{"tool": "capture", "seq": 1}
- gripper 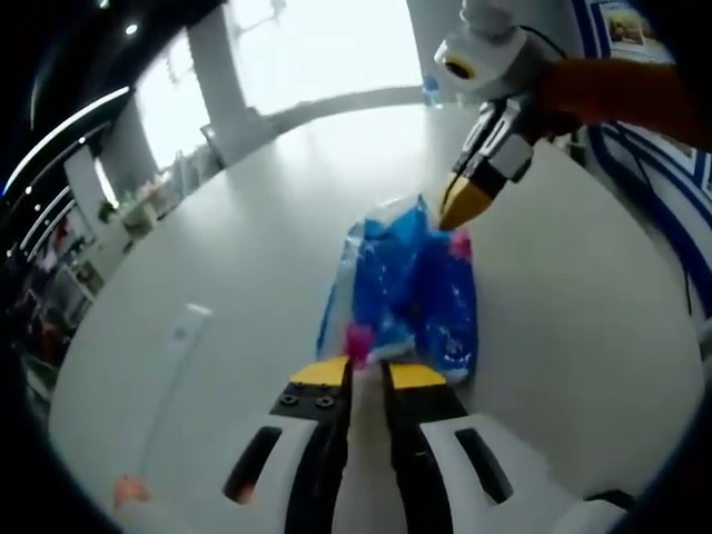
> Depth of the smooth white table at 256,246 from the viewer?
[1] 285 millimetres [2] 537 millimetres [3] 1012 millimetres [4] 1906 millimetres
[1]
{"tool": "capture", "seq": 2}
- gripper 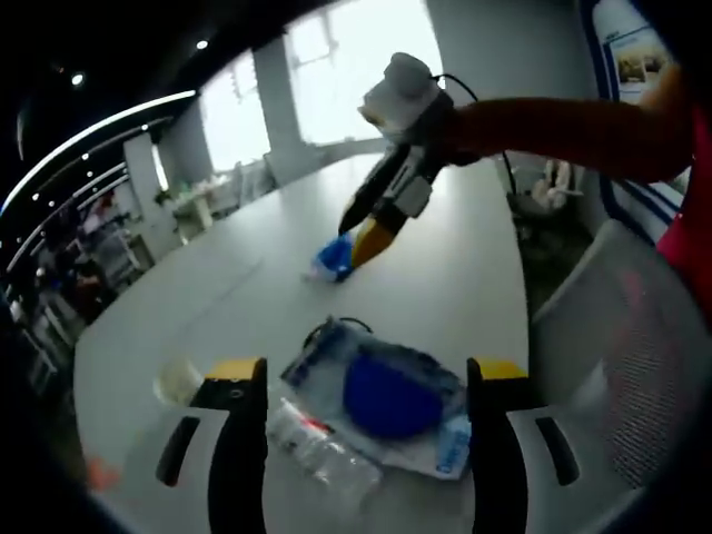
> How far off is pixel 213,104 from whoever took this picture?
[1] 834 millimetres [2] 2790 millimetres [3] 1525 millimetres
[2]
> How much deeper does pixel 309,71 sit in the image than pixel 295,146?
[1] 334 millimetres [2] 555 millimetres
[2]
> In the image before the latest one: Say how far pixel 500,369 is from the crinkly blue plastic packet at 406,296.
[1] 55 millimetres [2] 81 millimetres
[2]
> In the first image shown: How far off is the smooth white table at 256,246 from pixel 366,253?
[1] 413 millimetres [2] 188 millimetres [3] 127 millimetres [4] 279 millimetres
[2]
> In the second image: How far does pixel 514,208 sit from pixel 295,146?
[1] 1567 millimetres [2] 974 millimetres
[1]
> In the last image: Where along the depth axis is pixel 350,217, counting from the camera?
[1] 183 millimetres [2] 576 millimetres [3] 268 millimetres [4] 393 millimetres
[3]
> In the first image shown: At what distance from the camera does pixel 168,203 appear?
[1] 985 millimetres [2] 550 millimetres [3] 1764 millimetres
[3]
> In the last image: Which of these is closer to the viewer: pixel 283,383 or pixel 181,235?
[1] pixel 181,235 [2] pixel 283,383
[2]
